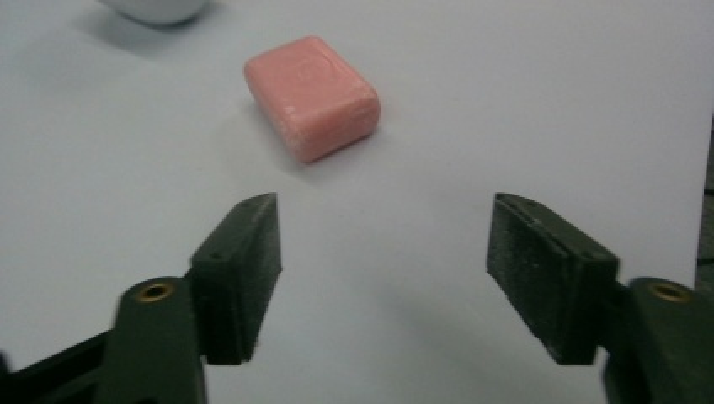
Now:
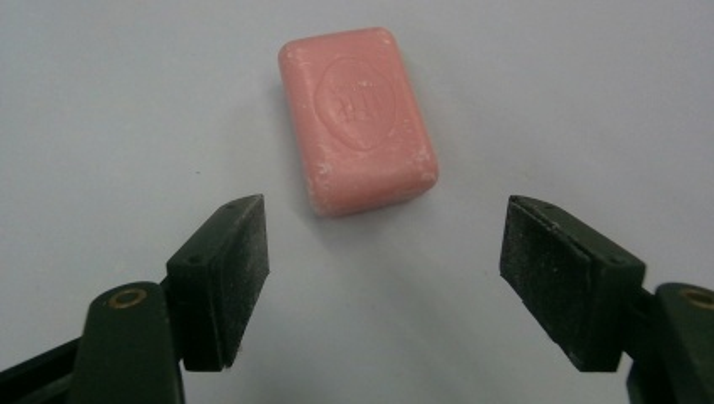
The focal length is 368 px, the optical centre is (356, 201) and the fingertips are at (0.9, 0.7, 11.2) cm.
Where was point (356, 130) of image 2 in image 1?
[308, 86]
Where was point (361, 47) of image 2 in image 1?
[299, 47]
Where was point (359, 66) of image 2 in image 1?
[301, 55]
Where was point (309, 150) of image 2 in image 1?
[276, 106]
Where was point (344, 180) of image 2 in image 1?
[306, 113]
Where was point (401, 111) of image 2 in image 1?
[337, 67]
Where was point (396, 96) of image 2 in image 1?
[331, 61]
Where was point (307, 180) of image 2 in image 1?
[281, 127]
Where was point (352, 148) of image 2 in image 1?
[308, 96]
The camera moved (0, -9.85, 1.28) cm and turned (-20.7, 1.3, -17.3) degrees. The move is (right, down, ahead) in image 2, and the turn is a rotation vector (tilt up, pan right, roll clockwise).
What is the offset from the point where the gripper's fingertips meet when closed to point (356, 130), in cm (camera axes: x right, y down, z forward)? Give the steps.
Match in image 1: (308, 86)
Lens distortion: small
Without the rotation = (308, 86) rotated by (20.7, -1.3, 17.3) degrees = (356, -99)
Shift in y = -99 - 130 = -229 px
Pixels from centre = -99 - 201 = -300 px
Depth = (focal length * move down - pixels from centre * move ahead) / shift = (368 * (-9.85) - (-300) * 1.28) / (-229) = (-3624.8 - (-384)) / (-229) = -3240.8 / (-229) = 14.2 cm
Right of the camera = (x - centre x) * depth / focal length = (356 - 356) * 14.2 / 368 = 0.0 cm
Down from the camera = (y - centre y) * depth / focal length = (130 - 201) * 14.2 / 368 = -2.7 cm
Offset = (right, down, depth) - fingertips = (0.0, -2.7, 14.2) - (0.9, 0.7, 11.2) = (-0.9, -3.4, 3.0) cm
Between the fingers? no
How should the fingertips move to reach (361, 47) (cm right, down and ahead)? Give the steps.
Match in image 1: (299, 47)
Lens distortion: small
Without the rotation = (299, 47) rotated by (20.7, -1.3, 17.3) degrees = (359, -162)
Shift in y = -162 - 47 = -209 px
Pixels from centre = -162 - 201 = -363 px
Depth = (focal length * move down - pixels from centre * move ahead) / shift = (368 * (-9.85) - (-363) * 1.28) / (-209) = (-3624.8 - (-464.64)) / (-209) = -3160.16 / (-209) = 15.1 cm
Right of the camera = (x - centre x) * depth / focal length = (361 - 356) * 15.1 / 368 = 0.2 cm
Down from the camera = (y - centre y) * depth / focal length = (47 - 201) * 15.1 / 368 = -6.3 cm
Offset = (right, down, depth) - fingertips = (0.2, -6.3, 15.1) - (0.9, 0.7, 11.2) = (-0.7, -7.0, 3.9) cm
Between the fingers? no
